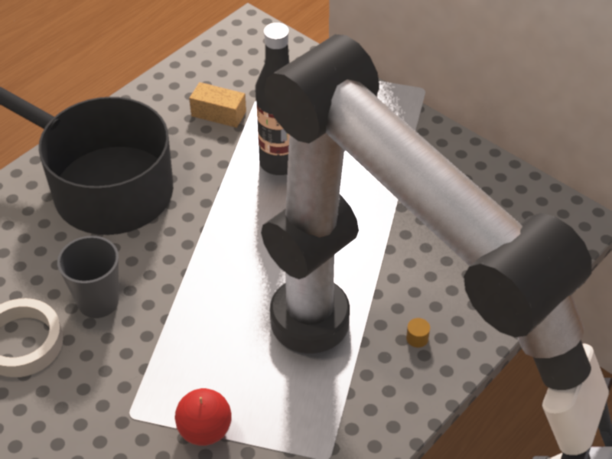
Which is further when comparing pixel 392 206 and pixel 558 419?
pixel 392 206

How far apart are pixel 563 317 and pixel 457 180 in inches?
5.84

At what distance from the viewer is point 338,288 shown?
1349 millimetres

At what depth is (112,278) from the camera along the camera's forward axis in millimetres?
1316

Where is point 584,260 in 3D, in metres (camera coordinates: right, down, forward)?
(0.236, 0.026, 0.928)

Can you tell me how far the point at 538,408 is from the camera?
2008mm

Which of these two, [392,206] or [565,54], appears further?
[565,54]

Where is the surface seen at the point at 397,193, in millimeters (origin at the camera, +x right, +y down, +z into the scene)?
(82, -32, 985)

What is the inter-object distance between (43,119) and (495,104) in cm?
77.4

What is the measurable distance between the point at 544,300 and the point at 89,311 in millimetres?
648

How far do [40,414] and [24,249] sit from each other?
10.15 inches

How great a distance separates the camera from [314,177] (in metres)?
1.109

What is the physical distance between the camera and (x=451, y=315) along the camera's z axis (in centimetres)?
136.6

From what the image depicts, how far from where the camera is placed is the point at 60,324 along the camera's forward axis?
1.334m

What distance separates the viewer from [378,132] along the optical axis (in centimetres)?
98.8

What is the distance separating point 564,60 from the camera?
1.679 metres

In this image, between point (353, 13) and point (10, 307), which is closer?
point (10, 307)
